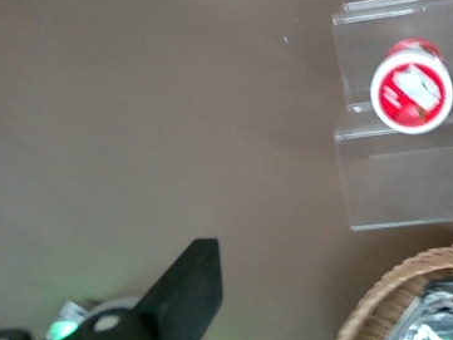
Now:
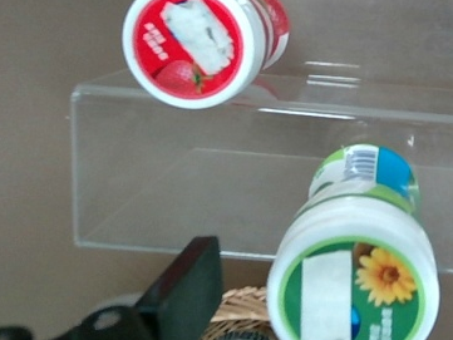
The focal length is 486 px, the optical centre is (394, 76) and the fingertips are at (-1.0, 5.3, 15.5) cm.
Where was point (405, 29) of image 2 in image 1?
out of view
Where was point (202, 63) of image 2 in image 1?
[422, 104]
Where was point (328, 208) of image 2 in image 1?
out of view
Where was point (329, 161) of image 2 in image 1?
out of view
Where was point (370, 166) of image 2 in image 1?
out of view
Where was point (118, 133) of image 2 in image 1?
[364, 157]
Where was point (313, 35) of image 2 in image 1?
out of view
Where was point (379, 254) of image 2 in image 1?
out of view
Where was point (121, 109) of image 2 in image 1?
[366, 142]
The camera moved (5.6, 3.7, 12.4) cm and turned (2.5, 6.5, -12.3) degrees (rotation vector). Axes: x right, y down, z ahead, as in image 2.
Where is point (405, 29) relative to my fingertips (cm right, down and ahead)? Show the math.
Same point in image 1: out of view, so can't triangulate
Depth ≈ 28.6 cm
Right of the camera = (x - centre x) * depth / focal length = (405 - 394) * 28.6 / 486 = 0.6 cm
Down from the camera = (y - centre y) * depth / focal length = (29 - 76) * 28.6 / 486 = -2.8 cm
From the fingertips = (right, down, depth) - fingertips = (0.6, -2.8, 28.6) - (-1.0, 5.3, 15.5) = (1.6, -8.1, 13.1) cm
Is that point where the fingertips would close? no
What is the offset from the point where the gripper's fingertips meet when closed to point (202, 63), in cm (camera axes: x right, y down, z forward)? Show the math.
Same point in image 1: (422, 104)
Lens distortion: small
Without the rotation = (422, 104) rotated by (-2.5, -6.5, 12.3) degrees = (358, 125)
Parallax in x = 358 - 202 = 156 px
Pixels from centre = 358 - 394 = -36 px
Depth = (focal length * move right - pixels from centre * move ahead) / parallax = (486 * 5.6 - (-36) * 12.4) / 156 = (2721.6 - (-446.4)) / 156 = 3168 / 156 = 20.3 cm
Right of the camera = (x - centre x) * depth / focal length = (202 - 394) * 20.3 / 486 = -8.0 cm
Down from the camera = (y - centre y) * depth / focal length = (63 - 76) * 20.3 / 486 = -0.5 cm
From the fingertips = (right, down, depth) - fingertips = (-8.0, -0.5, 20.3) - (-1.0, 5.3, 15.5) = (-7.0, -5.8, 4.8) cm
Is that point where the fingertips would close? no
